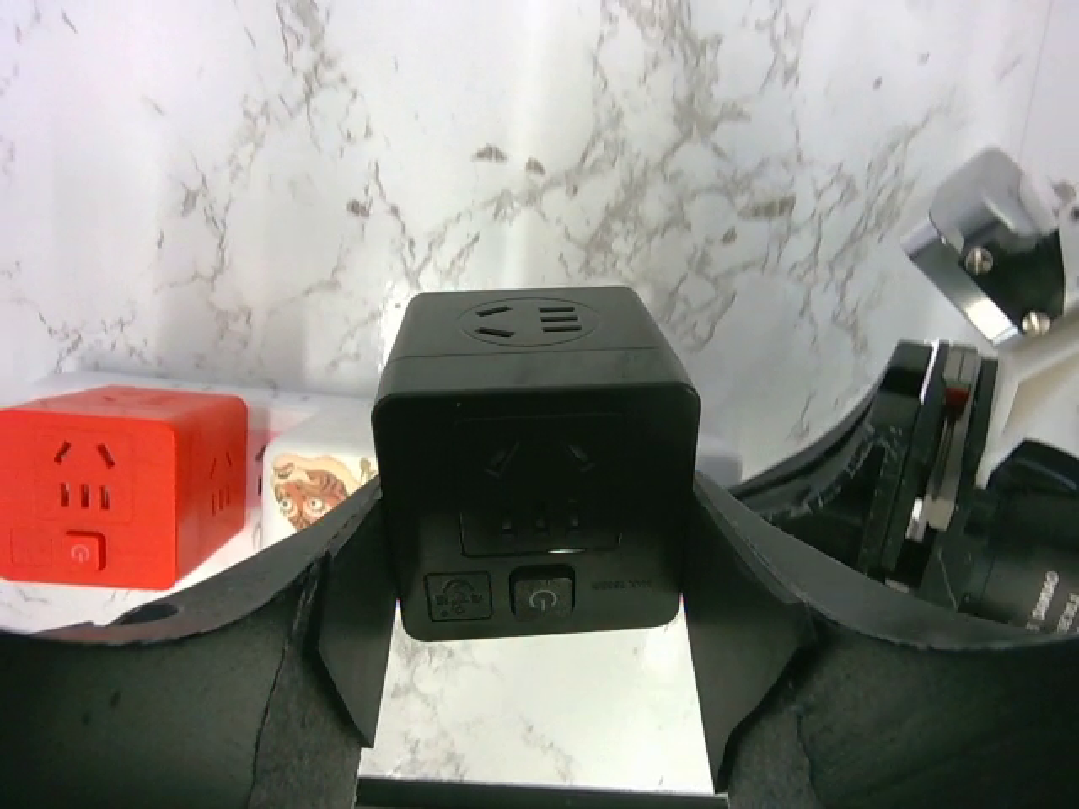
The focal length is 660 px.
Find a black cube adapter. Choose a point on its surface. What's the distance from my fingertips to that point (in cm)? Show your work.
Where the fingertips would meet: pixel (541, 489), depth: about 14.9 cm
Black cube adapter: pixel (536, 413), depth: about 11.6 cm
Ahead = object depth - fingertip depth = 11.6 - 14.9 = -3.3 cm
Right of the fingertips: about 0.0 cm
Down from the fingertips: about -1.7 cm
Straight-line distance = sqrt(ahead^2 + right^2 + down^2) = sqrt((-3.3)^2 + 0.0^2 + (-1.7)^2) = 3.7 cm
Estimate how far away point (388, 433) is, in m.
0.116
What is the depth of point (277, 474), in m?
0.215
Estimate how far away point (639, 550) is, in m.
0.130
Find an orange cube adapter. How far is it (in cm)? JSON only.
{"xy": [125, 487], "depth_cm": 21.4}
